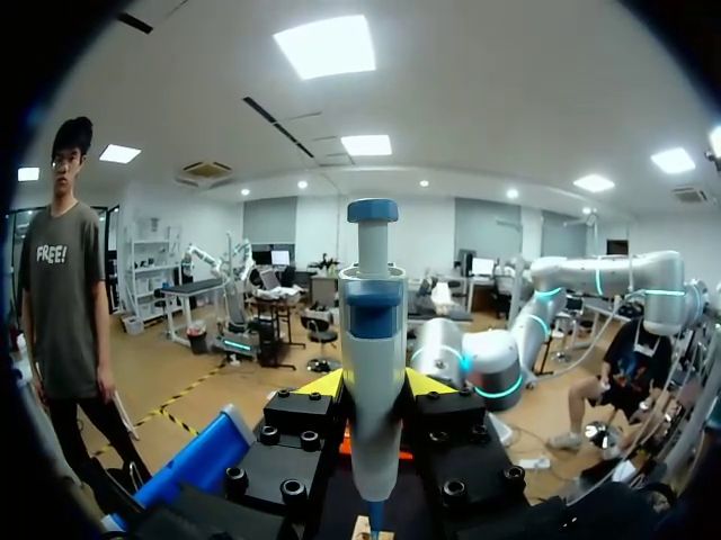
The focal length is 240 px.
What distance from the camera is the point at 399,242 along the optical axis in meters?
5.181

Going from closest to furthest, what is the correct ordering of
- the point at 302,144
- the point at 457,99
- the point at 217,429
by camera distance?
the point at 217,429
the point at 457,99
the point at 302,144

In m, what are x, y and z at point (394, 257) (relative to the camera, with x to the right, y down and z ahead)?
(0.507, -0.526, 5.215)

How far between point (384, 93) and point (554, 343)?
399.8 centimetres

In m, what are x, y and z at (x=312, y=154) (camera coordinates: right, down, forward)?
(-0.862, -1.848, 3.070)

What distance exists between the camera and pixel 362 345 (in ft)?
0.272

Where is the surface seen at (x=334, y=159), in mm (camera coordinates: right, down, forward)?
(-578, -1874, 3304)

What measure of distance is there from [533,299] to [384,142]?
271.2cm

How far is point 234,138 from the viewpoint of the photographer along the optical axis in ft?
7.101

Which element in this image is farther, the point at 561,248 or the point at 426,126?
the point at 561,248

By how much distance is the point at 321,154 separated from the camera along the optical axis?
10.159 ft

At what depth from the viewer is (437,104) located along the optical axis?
168.4 centimetres

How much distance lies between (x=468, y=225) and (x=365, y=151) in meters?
3.160

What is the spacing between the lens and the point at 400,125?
7.228ft

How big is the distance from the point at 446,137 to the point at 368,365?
9.914 feet

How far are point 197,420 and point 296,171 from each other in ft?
12.231

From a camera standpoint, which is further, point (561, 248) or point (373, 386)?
point (561, 248)

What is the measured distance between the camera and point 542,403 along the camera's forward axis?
5.114 ft

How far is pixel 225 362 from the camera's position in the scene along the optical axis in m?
2.202

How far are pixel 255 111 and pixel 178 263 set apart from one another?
354.0 cm

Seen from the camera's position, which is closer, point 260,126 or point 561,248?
point 260,126

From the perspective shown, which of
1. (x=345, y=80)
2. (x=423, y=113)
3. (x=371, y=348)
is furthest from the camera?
(x=423, y=113)

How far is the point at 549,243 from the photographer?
15.848 feet
